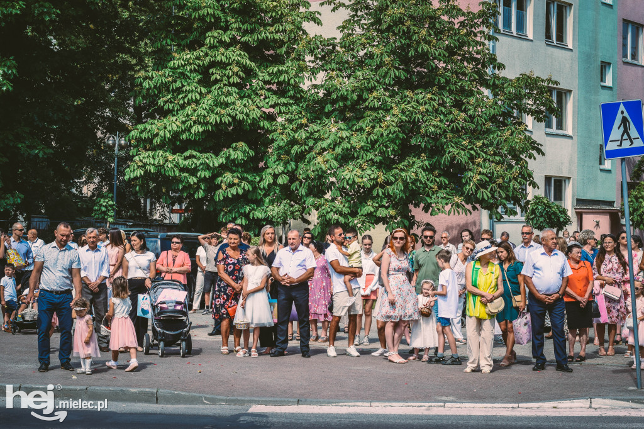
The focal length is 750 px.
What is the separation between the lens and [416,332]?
1202 cm

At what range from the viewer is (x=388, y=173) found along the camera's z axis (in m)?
20.5

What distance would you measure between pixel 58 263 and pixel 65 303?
1.87 ft

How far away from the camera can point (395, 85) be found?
21.8m

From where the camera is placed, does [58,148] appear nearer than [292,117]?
No

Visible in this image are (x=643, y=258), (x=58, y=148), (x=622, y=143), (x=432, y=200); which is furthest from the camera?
(x=58, y=148)

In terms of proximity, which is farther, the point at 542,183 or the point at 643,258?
the point at 542,183

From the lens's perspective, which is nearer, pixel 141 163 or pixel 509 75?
pixel 141 163

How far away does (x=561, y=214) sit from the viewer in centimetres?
2545

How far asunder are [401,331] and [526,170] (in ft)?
36.0

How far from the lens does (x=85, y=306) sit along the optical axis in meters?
10.4

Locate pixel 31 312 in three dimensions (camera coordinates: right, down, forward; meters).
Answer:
(-5.76, 1.94, 14.86)

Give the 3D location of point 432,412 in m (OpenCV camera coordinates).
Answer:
(1.21, 2.17, 8.20)

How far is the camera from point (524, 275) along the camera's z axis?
440 inches

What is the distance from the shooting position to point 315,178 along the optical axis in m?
20.9

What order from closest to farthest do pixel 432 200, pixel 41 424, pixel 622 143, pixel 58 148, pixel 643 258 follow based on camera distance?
pixel 41 424 → pixel 622 143 → pixel 643 258 → pixel 432 200 → pixel 58 148

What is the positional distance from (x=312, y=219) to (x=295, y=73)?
9.00m

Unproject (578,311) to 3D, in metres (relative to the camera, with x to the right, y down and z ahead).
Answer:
(4.13, 1.55, 12.04)

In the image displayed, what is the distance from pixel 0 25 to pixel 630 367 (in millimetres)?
20215

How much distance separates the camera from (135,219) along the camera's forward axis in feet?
169

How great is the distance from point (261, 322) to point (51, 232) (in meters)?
18.8

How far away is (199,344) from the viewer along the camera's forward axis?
44.9ft

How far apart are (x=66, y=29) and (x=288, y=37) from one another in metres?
8.76
